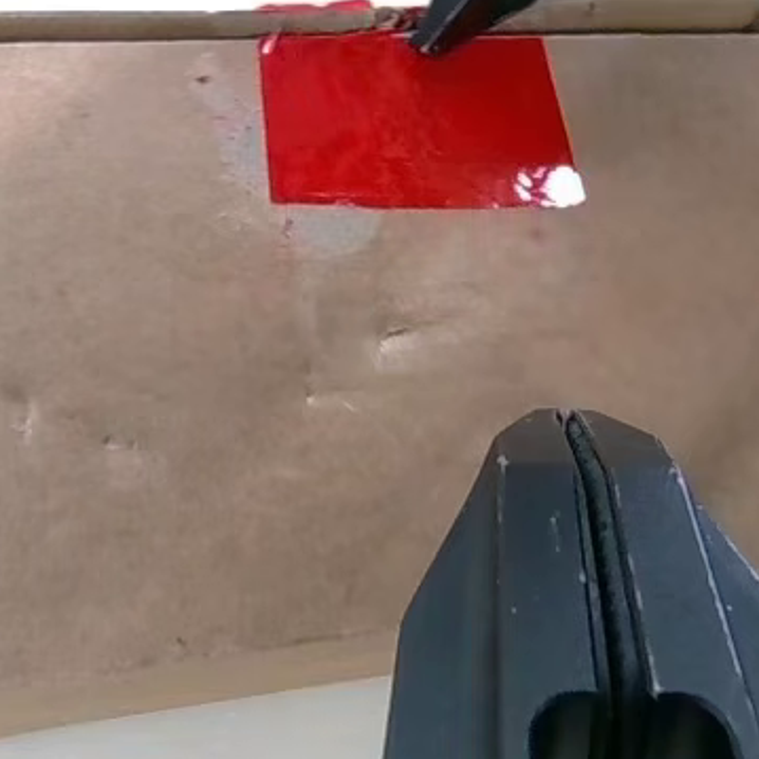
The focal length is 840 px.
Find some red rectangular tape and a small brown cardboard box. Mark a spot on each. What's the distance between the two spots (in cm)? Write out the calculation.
Red rectangular tape: at (375, 123), depth ≈ 11.6 cm
Small brown cardboard box: at (163, 419), depth ≈ 9.6 cm
Offset across the image ≈ 4.6 cm
Depth offset = 11.6 - 9.6 = 2.0 cm
Total distance = √(offset across the image² + depth offset²) = √(4.6² + 2.0²) = 5.0 cm
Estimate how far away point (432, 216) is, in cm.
11.3
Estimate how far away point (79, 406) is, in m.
0.095
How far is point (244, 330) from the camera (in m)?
0.102
